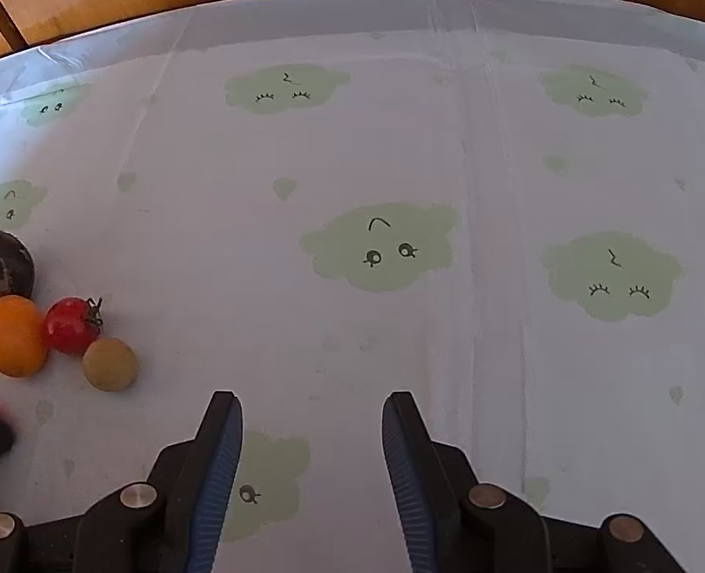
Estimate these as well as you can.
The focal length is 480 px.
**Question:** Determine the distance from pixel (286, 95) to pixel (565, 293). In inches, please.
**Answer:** Roughly 7.1 in.

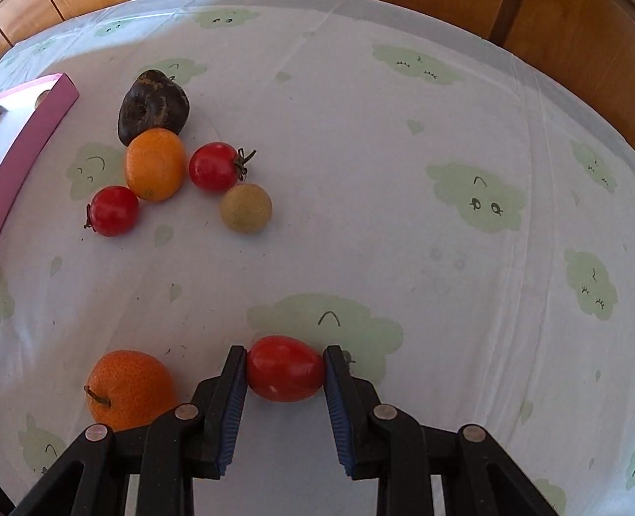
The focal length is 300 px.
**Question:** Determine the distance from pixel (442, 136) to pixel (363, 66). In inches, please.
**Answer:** Roughly 3.1 in.

